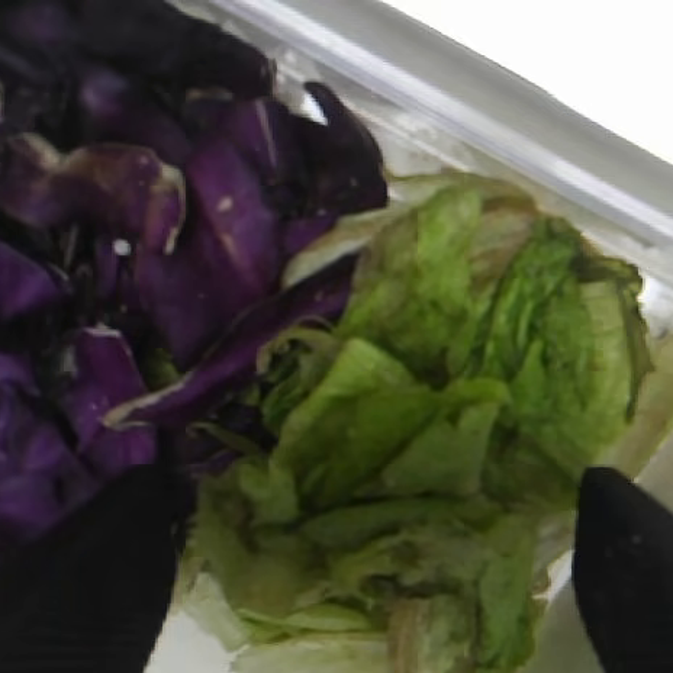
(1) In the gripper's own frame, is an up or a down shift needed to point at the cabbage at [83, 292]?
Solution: You'd move up.
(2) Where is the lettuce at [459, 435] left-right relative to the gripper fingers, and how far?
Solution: For the lettuce at [459, 435]: 1.4cm right.
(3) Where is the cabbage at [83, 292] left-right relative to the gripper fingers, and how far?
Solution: For the cabbage at [83, 292]: 5.9cm left.
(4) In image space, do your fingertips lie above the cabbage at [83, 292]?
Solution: No.
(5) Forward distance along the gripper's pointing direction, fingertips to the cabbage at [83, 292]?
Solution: The cabbage at [83, 292]: 3.9cm.
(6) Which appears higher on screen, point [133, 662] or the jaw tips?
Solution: The jaw tips are higher in the photo.
